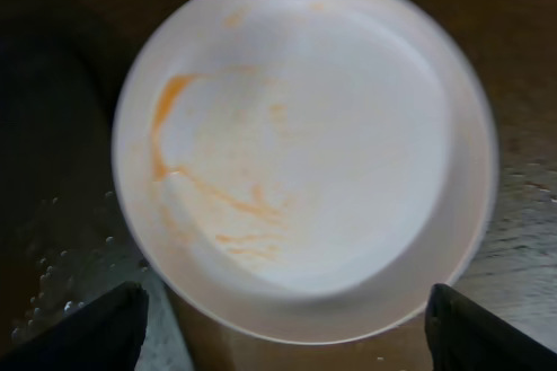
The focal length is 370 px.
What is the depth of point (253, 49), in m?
0.19
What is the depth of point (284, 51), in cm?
18.9
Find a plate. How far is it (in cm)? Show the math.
Location: (303, 144)
Endpoints: (113, 156), (495, 156)
Size in the image = 495 - 113 = 382 px
Actual size ≈ 20.2 cm
Depth = focal length · actual size / size in the image = 370 · 20.2 / 382 = 19.6 cm
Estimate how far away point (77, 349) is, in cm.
6.6
